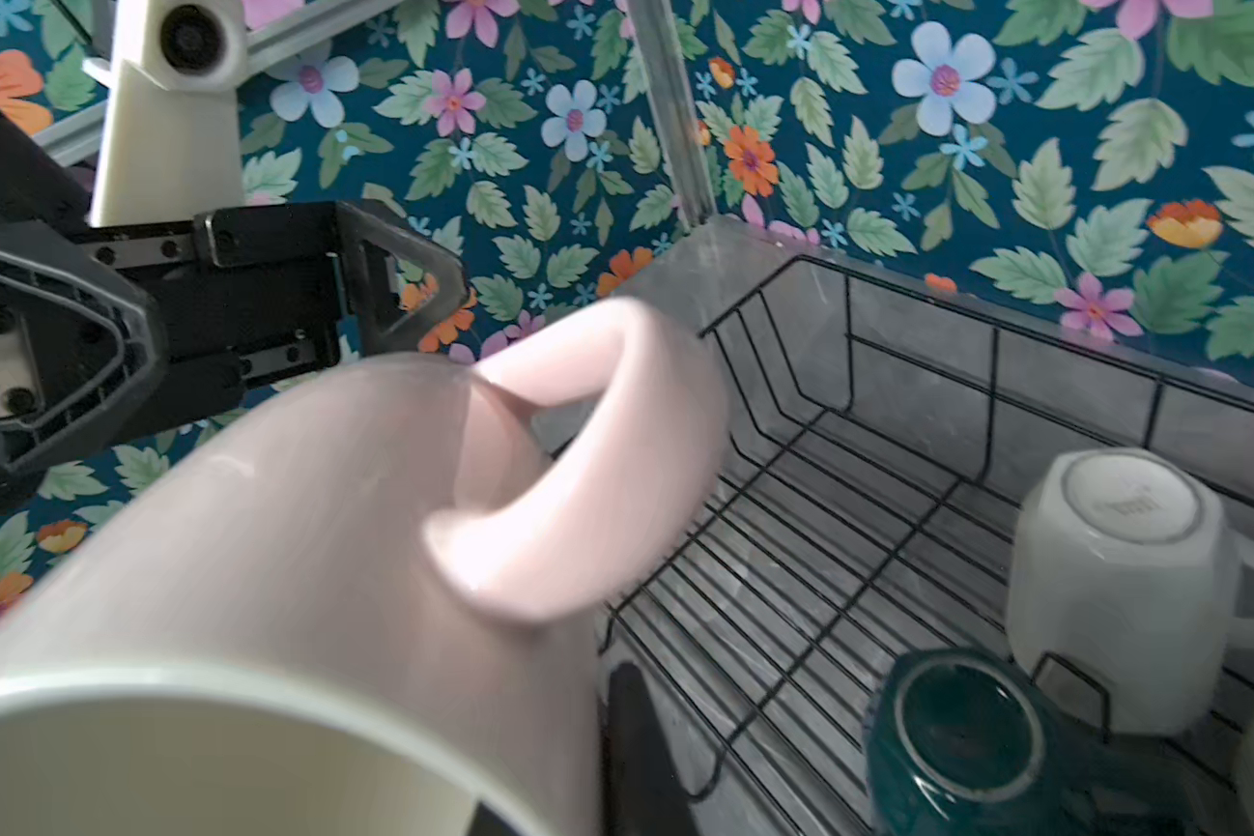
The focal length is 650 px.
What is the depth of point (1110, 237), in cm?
46.8
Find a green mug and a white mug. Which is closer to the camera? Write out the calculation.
Green mug: pixel (999, 791), depth ≈ 21.7 cm
White mug: pixel (1134, 557), depth ≈ 25.5 cm
Comparison: 21.7 < 25.5
Closer: green mug
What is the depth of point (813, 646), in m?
0.403
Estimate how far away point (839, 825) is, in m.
0.339
